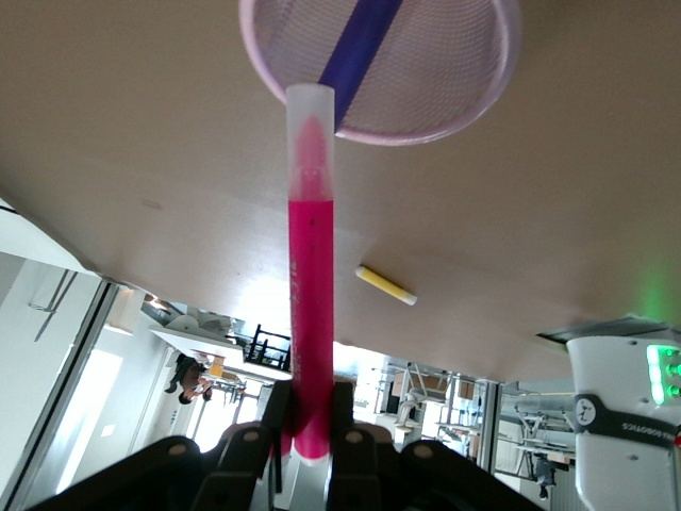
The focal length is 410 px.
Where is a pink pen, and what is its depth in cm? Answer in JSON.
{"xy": [309, 100], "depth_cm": 11.8}
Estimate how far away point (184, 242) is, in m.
0.664
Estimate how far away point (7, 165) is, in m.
0.533
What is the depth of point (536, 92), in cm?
24.9
